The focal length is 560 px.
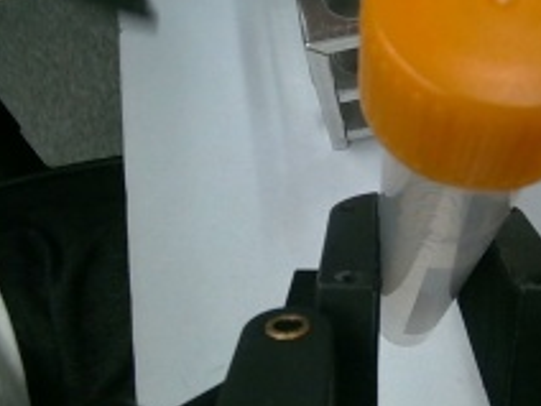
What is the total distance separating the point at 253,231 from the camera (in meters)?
0.229

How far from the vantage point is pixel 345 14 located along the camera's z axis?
0.169 meters

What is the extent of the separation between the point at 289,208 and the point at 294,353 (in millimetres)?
165

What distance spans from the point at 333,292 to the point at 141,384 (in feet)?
0.535

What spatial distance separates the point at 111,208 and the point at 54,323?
0.262 feet

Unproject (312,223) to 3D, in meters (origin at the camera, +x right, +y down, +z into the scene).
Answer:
(0.018, 0.008, 0.224)

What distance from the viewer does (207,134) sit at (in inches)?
9.85

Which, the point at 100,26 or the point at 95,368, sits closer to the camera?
the point at 95,368

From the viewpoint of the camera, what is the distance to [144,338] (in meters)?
0.223

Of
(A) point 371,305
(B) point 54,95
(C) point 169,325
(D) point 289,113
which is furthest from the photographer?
(B) point 54,95

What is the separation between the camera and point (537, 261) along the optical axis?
0.244ft

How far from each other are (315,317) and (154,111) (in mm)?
205

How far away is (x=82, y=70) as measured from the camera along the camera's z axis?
44.67 inches

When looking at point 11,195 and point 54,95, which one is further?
point 54,95

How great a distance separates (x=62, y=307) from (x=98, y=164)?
0.155 metres

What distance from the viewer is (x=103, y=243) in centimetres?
36.3

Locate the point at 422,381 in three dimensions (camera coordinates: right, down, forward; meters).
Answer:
(0.054, 0.064, 0.193)

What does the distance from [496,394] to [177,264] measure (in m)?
0.168

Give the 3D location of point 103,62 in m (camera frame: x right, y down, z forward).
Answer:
(-0.314, -0.271, 1.130)

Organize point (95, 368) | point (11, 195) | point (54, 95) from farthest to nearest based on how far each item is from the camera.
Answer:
point (54, 95) → point (11, 195) → point (95, 368)

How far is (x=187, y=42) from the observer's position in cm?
27.0

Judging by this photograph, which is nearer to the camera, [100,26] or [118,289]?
[118,289]

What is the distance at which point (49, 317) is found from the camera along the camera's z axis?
0.349m
